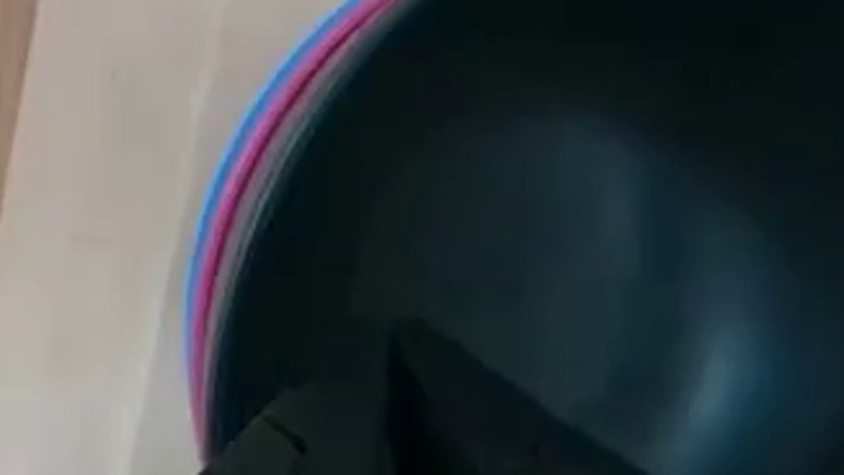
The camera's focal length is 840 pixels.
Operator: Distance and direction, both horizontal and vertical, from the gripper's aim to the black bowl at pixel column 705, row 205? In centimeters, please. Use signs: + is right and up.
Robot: [+6.5, +0.1]
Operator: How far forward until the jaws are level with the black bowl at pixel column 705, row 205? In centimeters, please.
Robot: 5.7
